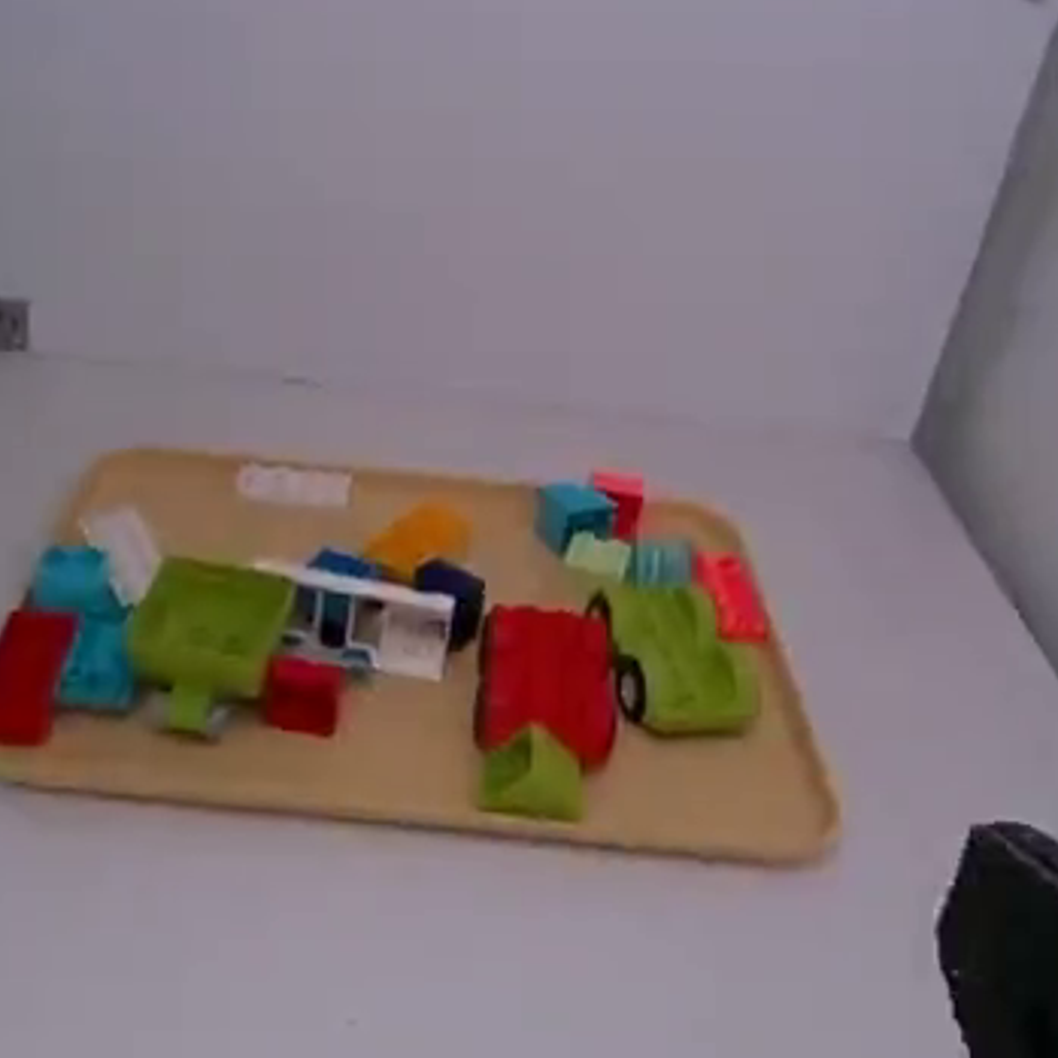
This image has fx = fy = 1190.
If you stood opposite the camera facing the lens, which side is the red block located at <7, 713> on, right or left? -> right
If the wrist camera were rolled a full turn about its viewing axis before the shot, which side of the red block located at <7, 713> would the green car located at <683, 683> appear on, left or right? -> right
